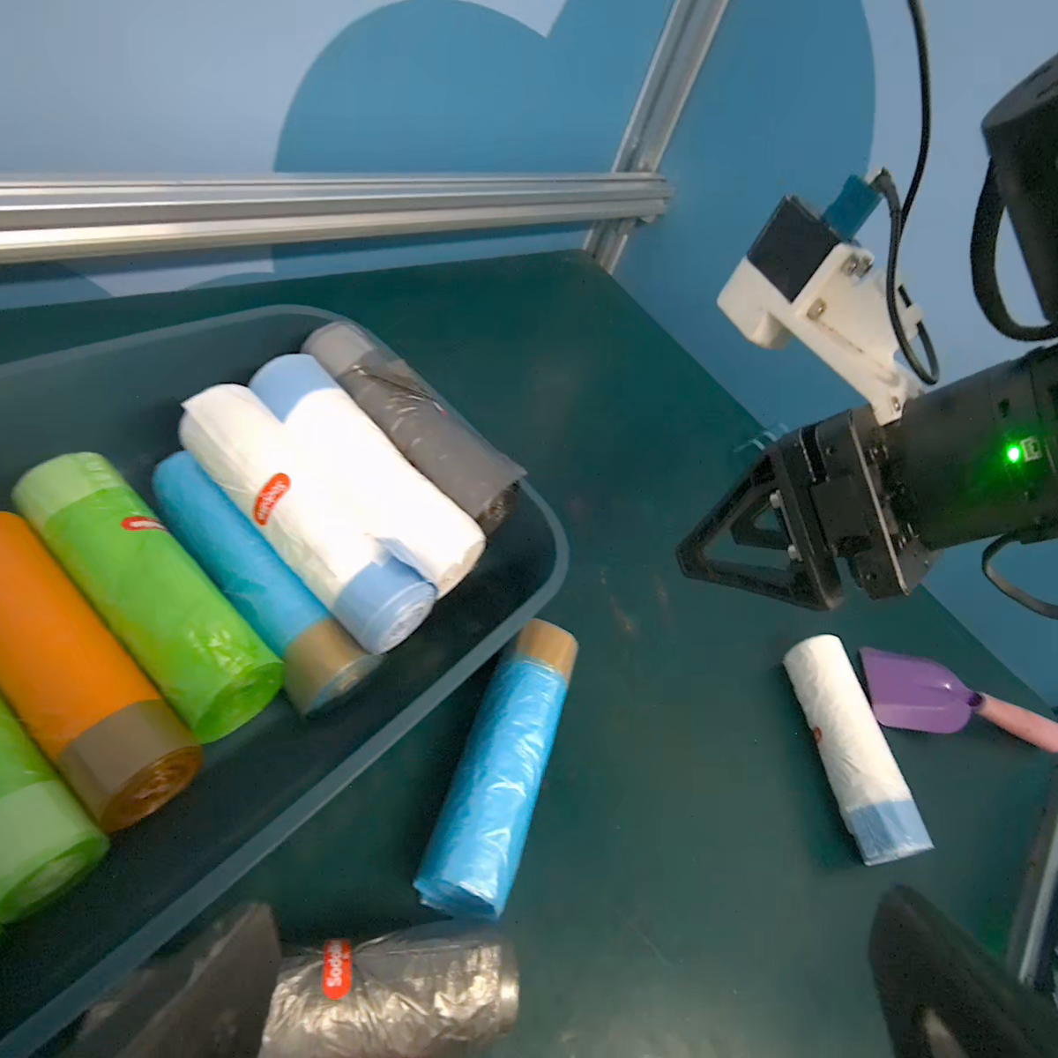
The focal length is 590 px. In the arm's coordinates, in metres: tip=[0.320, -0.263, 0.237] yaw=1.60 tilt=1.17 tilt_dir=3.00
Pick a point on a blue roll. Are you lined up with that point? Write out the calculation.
Blue roll: pixel (328, 663)
Going straight down, the gripper lands at: (394, 1004)
Gap right in the picture ≈ -0.053 m
Gap up in the picture ≈ 0.125 m
Picture right, in the arm's axes = (cos(yaw), sin(yaw)) = (cos(1.60), sin(1.60)) = (-0.029, 1.000)
Picture up, in the arm's axes = (-sin(yaw), cos(yaw)) = (-1.000, -0.029)
Move = gap right × picture right + gap up × picture up = -0.053 × (-0.029, 1.000) + 0.125 × (-1.000, -0.029) = (-0.123, -0.057) m
Target = tip + move = (0.320, -0.263) + (-0.123, -0.057) = (0.197, -0.320) m
Distance to move = √((-0.123)² + (-0.057)²) = 0.136 m
Lined up (within 0.02 m)? 0.136 ≥ 0.02, so no
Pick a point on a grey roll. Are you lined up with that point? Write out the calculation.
Grey roll: pixel (446, 450)
Going straight down, the gripper lands at: (394, 1004)
Gap right in the picture ≈ -0.020 m (measured parallel to the ground, though from here the point appears right of the landing spot)
Gap up in the picture ≈ 0.235 m
Picture right, in the arm's axes = (cos(yaw), sin(yaw)) = (cos(1.60), sin(1.60)) = (-0.029, 1.000)
Picture up, in the arm's axes = (-sin(yaw), cos(yaw)) = (-1.000, -0.029)
Move = gap right × picture right + gap up × picture up = -0.020 × (-0.029, 1.000) + 0.235 × (-1.000, -0.029) = (-0.234, -0.027) m
Target = tip + move = (0.320, -0.263) + (-0.234, -0.027) = (0.086, -0.290) m
Distance to move = √((-0.234)² + (-0.027)²) = 0.236 m
Lined up (within 0.02 m)? 0.236 ≥ 0.02, so no
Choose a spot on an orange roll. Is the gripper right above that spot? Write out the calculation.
Orange roll: pixel (116, 740)
Going straight down, the gripper lands at: (394, 1004)
Gap right in the picture ≈ -0.124 m
Gap up in the picture ≈ 0.079 m
Picture right, in the arm's axes = (cos(yaw), sin(yaw)) = (cos(1.60), sin(1.60)) = (-0.029, 1.000)
Picture up, in the arm's axes = (-sin(yaw), cos(yaw)) = (-1.000, -0.029)
Move = gap right × picture right + gap up × picture up = -0.124 × (-0.029, 1.000) + 0.079 × (-1.000, -0.029) = (-0.075, -0.126) m
Target = tip + move = (0.320, -0.263) + (-0.075, -0.126) = (0.245, -0.389) m
Distance to move = √((-0.075)² + (-0.126)²) = 0.147 m
Lined up (within 0.02 m)? 0.147 ≥ 0.02, so no
